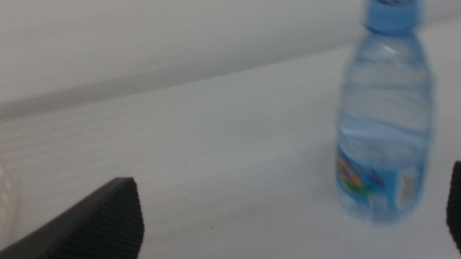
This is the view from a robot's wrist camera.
Considering only down and up in the image, which one backs the gripper off from the blue cap located at <392, 3>?
Answer: Down
To line up sideways with the blue cap located at <392, 3>, should the gripper move to the left or to the right?
Answer: Right
Is the hand placed to the left of the bottle? Return a boolean.
Answer: True
Which way in the image, up or down, should the robot move the blue cap located at <392, 3> to put it at the bottle?
Answer: Down
